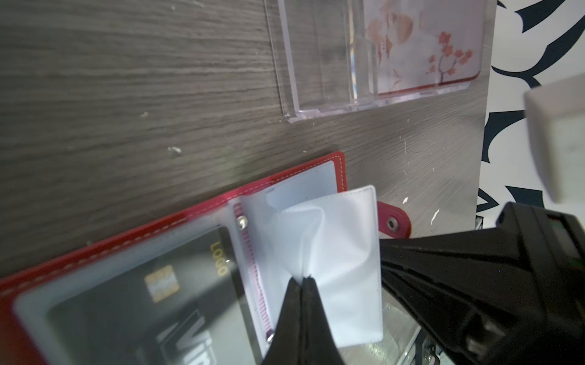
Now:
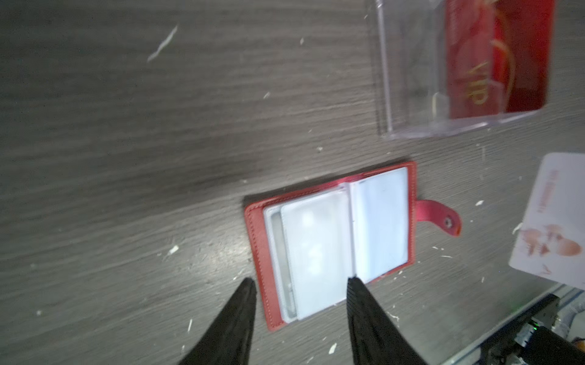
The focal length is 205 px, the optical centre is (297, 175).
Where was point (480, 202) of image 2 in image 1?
[406, 199]
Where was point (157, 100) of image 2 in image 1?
out of view
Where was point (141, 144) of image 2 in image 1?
out of view
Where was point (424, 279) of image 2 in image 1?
hidden
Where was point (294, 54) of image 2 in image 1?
out of view
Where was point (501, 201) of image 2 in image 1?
[422, 195]
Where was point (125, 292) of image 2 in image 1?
out of view
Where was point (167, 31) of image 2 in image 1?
out of view
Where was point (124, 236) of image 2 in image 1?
out of view
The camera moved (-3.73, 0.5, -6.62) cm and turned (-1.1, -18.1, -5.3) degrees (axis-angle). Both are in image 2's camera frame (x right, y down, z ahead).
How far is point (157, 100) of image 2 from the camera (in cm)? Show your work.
Match in image 1: out of view, so can't triangulate
Depth by eye ≈ 11.8 cm
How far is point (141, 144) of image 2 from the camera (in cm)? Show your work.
Match in image 1: out of view, so can't triangulate
Depth by eye ≈ 11.8 cm
